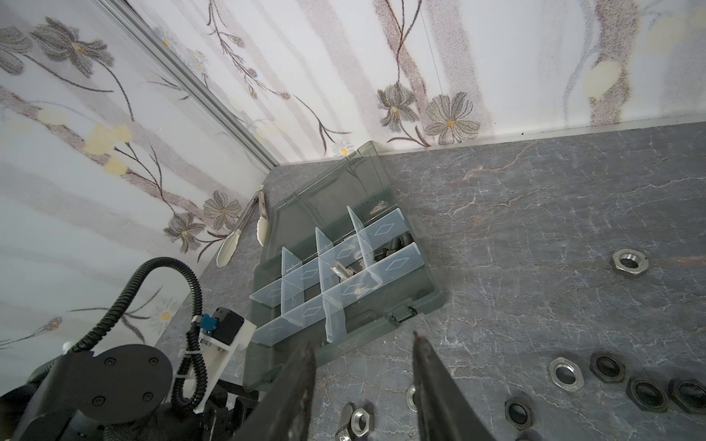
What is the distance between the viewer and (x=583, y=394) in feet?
0.722

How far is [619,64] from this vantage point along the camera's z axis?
31.3cm

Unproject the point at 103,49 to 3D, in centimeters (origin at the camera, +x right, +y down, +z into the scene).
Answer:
(-55.6, -32.5, 53.5)

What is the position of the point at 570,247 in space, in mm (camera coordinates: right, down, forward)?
(238, 39, 285)

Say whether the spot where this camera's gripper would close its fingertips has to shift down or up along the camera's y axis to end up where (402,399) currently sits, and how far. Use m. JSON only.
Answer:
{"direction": "down", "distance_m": 0.151}

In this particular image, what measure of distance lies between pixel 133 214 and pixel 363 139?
0.570 meters

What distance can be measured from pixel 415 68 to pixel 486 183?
0.707ft

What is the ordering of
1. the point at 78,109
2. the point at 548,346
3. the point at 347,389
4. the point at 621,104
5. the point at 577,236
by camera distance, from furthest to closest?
the point at 78,109
the point at 621,104
the point at 347,389
the point at 577,236
the point at 548,346

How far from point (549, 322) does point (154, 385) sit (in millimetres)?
363

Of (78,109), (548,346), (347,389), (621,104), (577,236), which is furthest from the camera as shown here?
(78,109)

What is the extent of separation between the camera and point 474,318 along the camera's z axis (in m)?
0.293

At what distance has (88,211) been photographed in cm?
53.1

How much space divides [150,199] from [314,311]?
1.761 ft

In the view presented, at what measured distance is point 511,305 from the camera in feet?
0.927

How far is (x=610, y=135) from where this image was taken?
0.332 m

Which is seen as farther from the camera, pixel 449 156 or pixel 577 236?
pixel 449 156

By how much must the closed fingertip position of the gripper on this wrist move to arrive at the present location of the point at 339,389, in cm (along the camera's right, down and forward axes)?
(-2.8, 16.7, 23.0)

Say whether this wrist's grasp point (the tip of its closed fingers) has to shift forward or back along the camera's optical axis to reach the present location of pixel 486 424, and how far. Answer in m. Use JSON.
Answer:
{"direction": "forward", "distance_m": 0.145}

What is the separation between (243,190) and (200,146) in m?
0.162

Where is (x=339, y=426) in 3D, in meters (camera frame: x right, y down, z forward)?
(-0.028, 0.240, 0.296)

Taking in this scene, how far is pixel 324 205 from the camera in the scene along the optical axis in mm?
555

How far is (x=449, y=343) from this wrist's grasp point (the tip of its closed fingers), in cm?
24.2

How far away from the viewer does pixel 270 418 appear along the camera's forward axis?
0.205 ft

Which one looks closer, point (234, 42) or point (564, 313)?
point (564, 313)

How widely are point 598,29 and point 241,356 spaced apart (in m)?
0.680

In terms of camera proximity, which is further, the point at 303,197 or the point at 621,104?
the point at 303,197

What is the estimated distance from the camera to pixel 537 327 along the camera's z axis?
260mm
